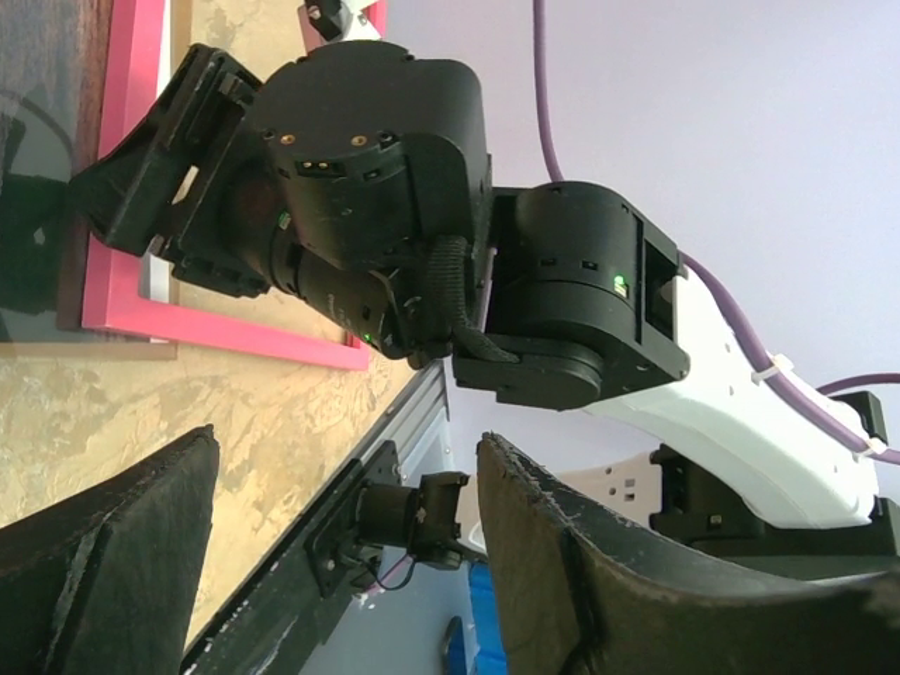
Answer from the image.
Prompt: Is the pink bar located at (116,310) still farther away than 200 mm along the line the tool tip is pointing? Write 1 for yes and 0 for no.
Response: 0

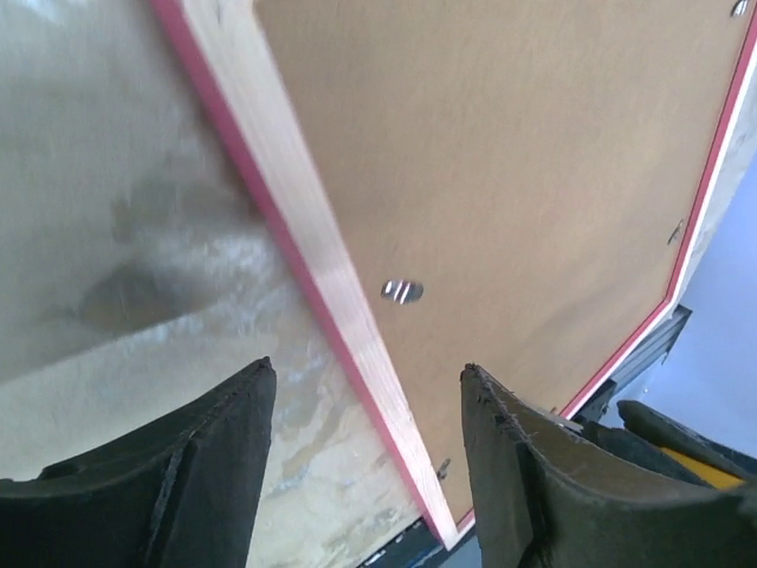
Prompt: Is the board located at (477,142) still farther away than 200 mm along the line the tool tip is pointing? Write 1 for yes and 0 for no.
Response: 0

